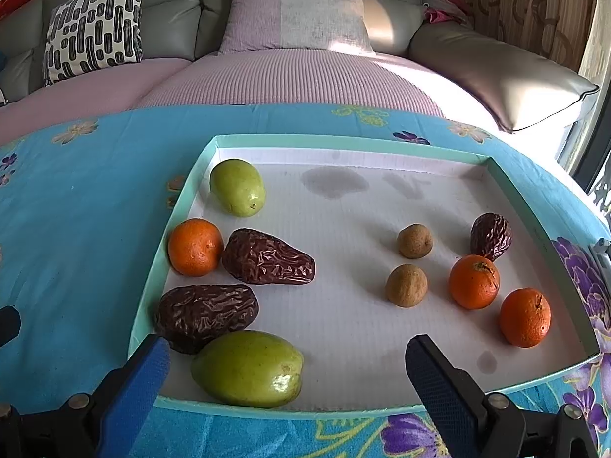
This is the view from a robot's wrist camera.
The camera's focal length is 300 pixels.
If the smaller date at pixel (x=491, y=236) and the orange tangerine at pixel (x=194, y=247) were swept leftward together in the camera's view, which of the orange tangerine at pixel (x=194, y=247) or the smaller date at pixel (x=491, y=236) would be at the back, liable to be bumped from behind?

The smaller date.

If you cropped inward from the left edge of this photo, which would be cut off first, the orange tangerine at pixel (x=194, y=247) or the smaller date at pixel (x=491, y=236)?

The orange tangerine.

